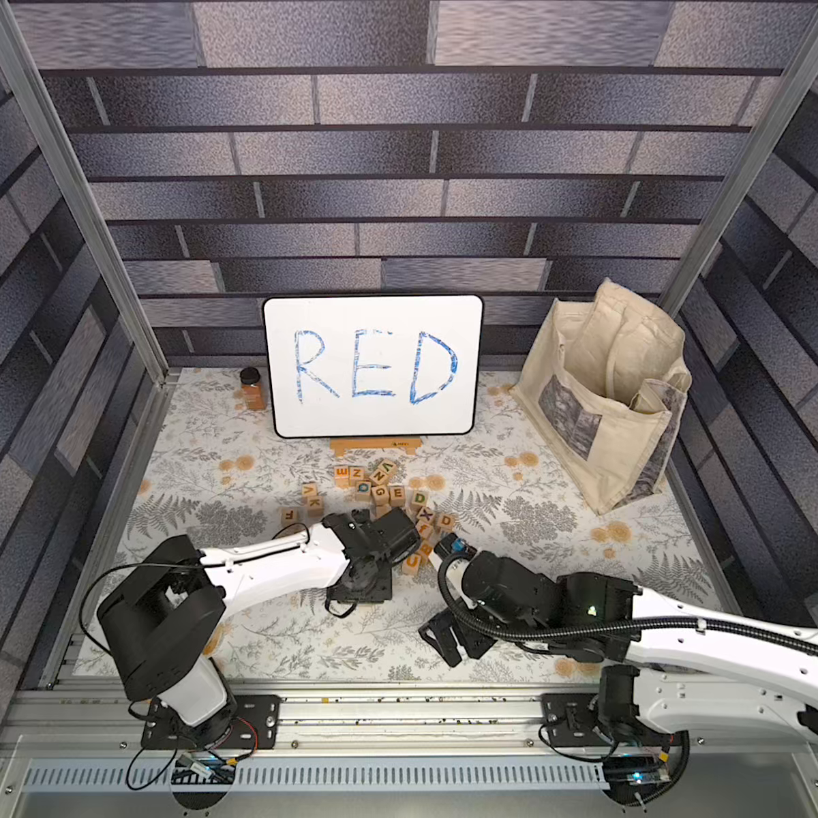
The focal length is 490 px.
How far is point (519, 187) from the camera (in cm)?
93.3
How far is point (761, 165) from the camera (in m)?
0.857
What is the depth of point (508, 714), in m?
0.775
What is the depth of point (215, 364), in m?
1.268
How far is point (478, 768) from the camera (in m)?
0.722
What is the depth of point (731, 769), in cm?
72.4
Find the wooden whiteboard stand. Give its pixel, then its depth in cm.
(339, 444), 105.8 cm
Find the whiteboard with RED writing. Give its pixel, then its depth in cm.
(339, 366), 97.9 cm
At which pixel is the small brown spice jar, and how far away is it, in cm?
(253, 390), 110.1 cm
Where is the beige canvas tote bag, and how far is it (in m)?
(601, 382), 1.054 m
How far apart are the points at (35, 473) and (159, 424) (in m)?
0.342
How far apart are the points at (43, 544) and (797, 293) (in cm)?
129.9
